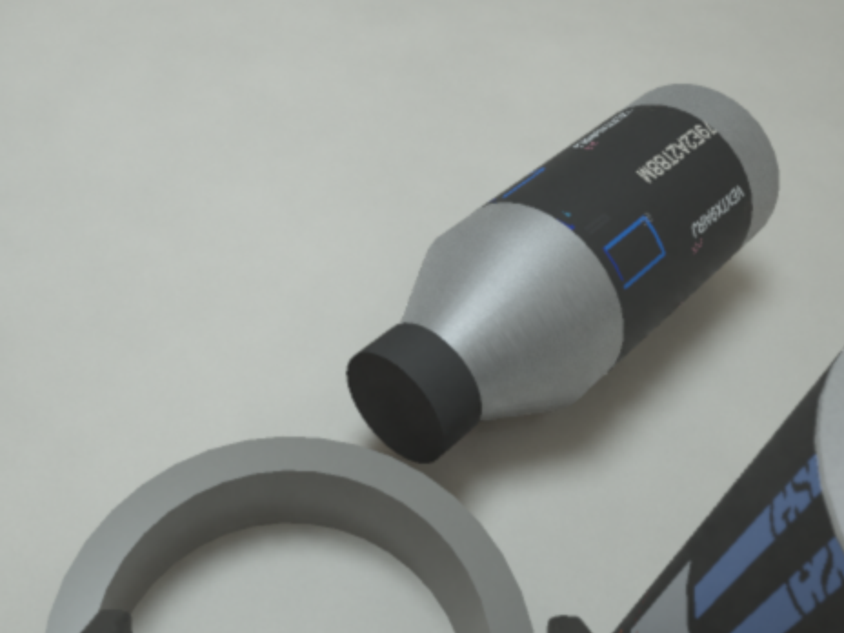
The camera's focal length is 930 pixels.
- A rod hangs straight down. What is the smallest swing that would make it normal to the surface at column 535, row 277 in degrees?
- About 31°
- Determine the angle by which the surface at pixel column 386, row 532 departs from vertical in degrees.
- About 0°
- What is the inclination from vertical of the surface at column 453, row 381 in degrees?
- About 55°
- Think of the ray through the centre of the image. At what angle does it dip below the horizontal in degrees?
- About 49°
